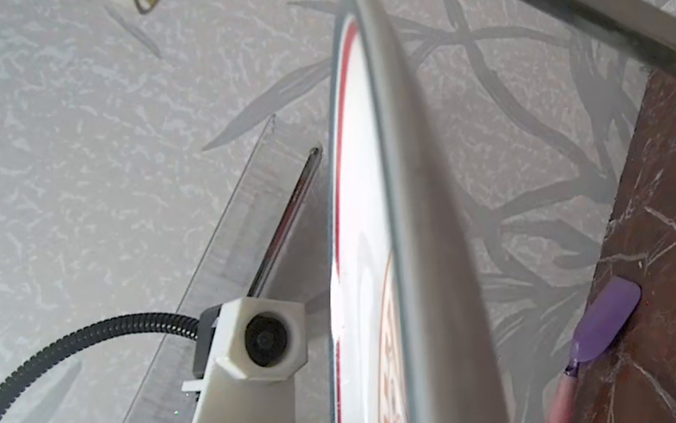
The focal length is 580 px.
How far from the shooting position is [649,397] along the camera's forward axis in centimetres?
41.8

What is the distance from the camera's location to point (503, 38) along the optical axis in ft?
2.403

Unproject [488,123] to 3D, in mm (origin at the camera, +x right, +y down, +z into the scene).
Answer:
(192, -103, 716)

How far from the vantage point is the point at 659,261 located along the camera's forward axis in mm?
472

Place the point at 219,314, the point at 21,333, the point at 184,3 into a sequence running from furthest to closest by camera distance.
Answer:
the point at 184,3
the point at 21,333
the point at 219,314

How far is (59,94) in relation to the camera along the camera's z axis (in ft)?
2.338

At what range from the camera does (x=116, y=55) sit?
0.720 meters

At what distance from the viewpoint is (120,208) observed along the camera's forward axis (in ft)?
2.286

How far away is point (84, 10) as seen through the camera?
726 mm

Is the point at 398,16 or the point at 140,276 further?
the point at 398,16

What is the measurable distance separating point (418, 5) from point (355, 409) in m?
0.636

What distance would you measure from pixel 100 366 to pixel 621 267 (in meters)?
0.539

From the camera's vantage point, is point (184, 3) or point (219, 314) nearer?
point (219, 314)

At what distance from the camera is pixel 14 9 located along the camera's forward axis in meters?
0.725

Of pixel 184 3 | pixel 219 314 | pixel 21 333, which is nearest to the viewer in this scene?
pixel 219 314

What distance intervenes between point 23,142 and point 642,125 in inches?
26.08

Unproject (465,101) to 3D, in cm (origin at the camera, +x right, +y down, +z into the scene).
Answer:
(16.3, -12.8, 72.0)

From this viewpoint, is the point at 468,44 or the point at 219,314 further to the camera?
the point at 468,44

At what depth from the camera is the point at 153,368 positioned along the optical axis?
2.181 ft

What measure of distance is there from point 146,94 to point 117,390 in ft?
0.966

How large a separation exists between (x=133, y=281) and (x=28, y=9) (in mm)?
294

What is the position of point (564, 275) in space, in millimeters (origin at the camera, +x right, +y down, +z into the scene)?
(284, 75, 687)

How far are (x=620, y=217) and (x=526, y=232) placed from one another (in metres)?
0.133
